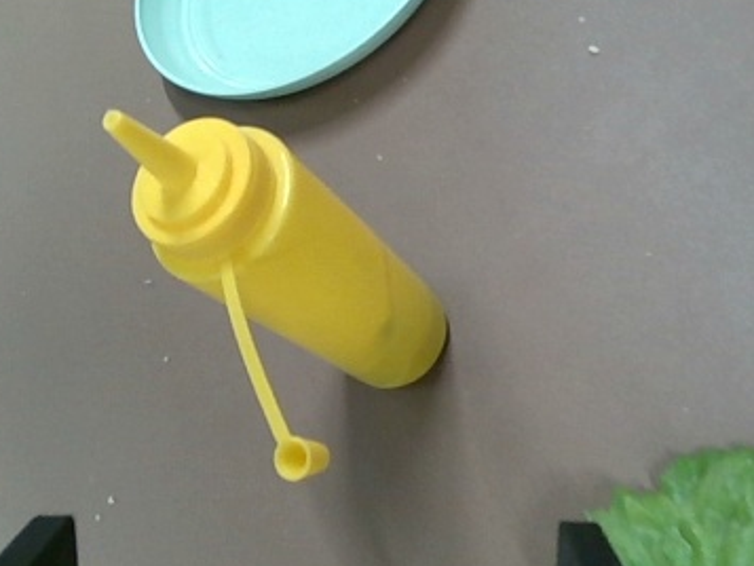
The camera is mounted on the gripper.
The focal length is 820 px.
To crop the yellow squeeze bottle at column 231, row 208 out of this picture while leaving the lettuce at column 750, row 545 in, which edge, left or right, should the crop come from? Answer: left
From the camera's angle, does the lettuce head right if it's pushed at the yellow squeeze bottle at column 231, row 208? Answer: no
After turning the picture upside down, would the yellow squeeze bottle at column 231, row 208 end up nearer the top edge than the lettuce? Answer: no
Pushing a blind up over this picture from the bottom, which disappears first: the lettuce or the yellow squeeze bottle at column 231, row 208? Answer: the lettuce
